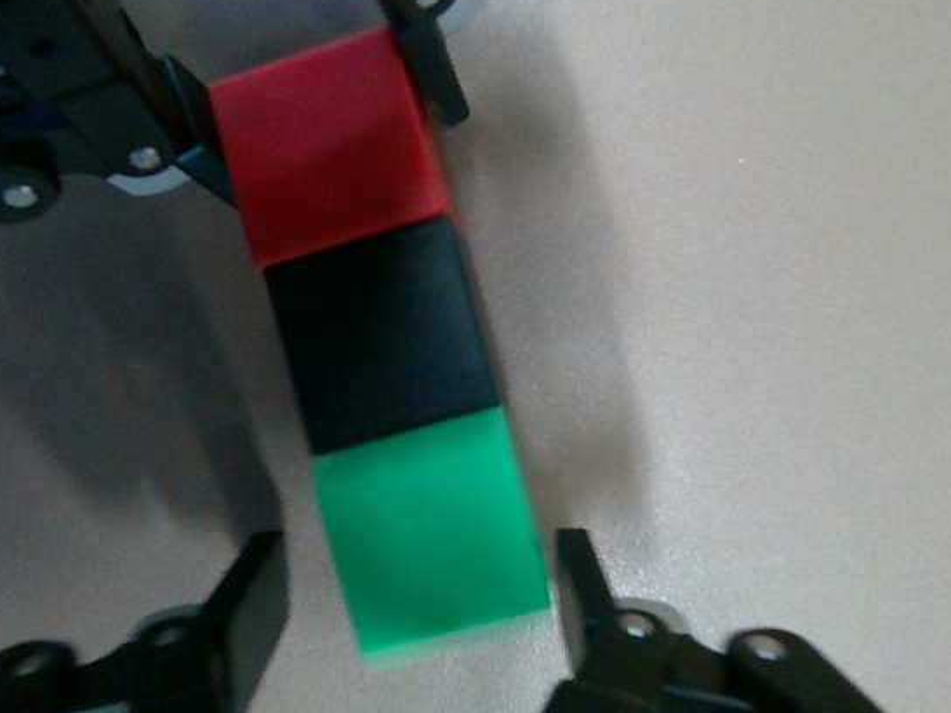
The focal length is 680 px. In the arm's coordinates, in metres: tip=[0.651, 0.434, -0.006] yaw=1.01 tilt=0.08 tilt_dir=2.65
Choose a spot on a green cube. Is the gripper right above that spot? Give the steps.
Green cube: at (435, 545)
Spot straight below the gripper: (420, 557)
Error right in the picture ≈ 0.005 m
Error up in the picture ≈ 0.020 m
Picture right, in the arm's axes = (cos(yaw), sin(yaw)) = (cos(1.01), sin(1.01)) = (0.532, 0.847)
Picture up, in the arm's axes = (-sin(yaw), cos(yaw)) = (-0.847, 0.532)
Move = error right · picture right + error up · picture up = 0.005 · (0.532, 0.847) + 0.020 · (-0.847, 0.532) = (-0.014, 0.015) m
Target = tip + move = (0.651, 0.434) + (-0.014, 0.015) = (0.637, 0.449) m
Distance to move = √((-0.014)² + 0.015²) = 0.021 m
Lined up (within 0.02 m)? 0.021 ≥ 0.02, so no
